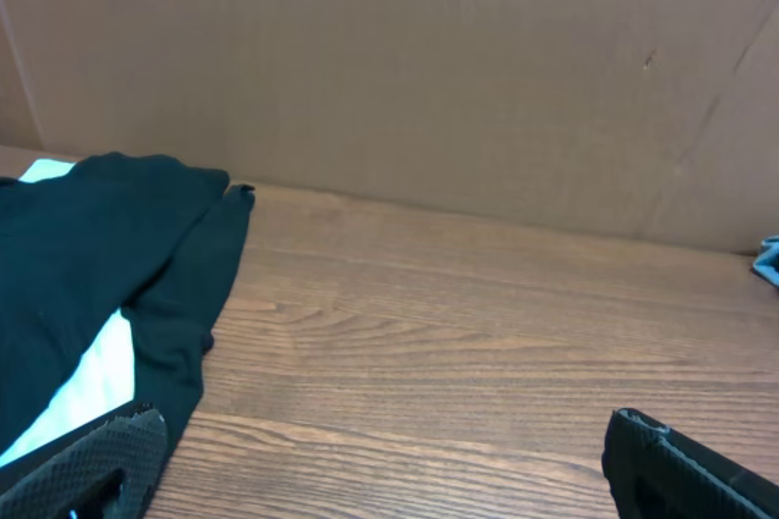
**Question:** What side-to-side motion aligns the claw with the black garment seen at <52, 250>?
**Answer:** Left: 10.1 inches.

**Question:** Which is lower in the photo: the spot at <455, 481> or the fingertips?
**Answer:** The spot at <455, 481>.

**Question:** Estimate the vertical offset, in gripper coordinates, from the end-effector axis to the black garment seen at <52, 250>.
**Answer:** Down: 3.1 inches.

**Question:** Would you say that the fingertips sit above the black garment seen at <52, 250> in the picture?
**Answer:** No.

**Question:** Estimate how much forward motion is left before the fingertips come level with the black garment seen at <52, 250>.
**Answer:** Roughly 10.0 inches.

